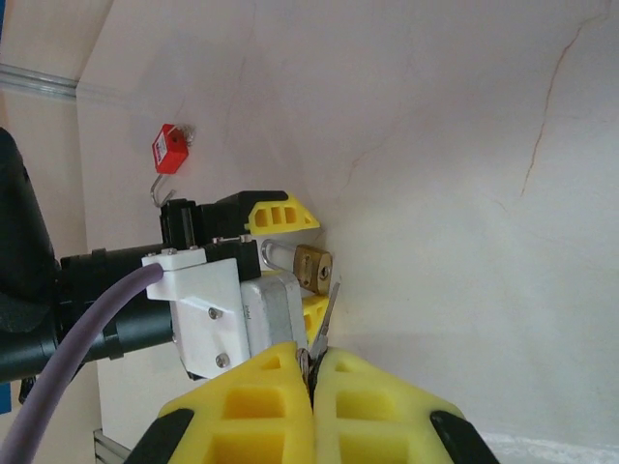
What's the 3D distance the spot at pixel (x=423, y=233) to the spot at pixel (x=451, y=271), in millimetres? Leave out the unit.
25
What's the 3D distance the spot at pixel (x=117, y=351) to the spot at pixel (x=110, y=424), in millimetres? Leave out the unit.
599
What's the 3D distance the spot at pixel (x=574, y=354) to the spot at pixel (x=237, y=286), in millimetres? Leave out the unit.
143
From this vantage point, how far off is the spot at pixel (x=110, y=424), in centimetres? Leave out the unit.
66.2
